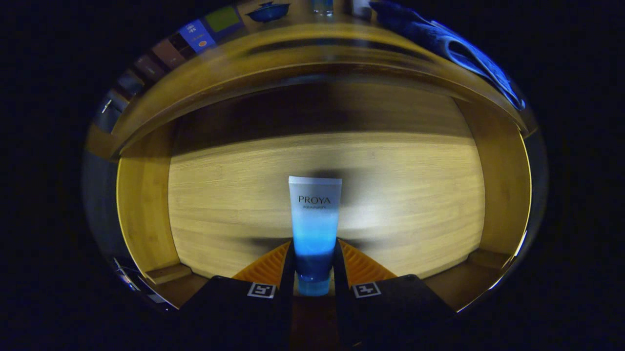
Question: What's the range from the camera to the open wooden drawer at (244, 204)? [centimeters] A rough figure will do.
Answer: Approximately 12 centimeters.

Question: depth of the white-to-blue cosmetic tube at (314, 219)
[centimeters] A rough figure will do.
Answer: It's roughly 10 centimeters from the lens.

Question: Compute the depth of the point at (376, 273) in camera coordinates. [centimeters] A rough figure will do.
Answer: Somewhere near 7 centimeters.

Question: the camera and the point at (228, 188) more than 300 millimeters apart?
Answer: no

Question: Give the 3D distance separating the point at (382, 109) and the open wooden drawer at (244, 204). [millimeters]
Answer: That's roughly 142 millimeters.

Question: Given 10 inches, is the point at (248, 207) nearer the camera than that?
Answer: yes

